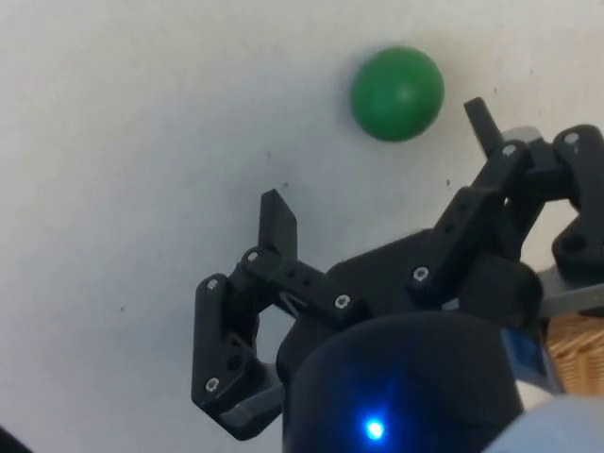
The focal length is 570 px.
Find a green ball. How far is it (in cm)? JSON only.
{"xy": [397, 94], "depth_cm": 25.0}
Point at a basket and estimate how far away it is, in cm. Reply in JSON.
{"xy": [576, 337], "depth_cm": 31.8}
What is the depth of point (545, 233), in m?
0.349
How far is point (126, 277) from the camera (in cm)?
38.5
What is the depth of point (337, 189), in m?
0.332
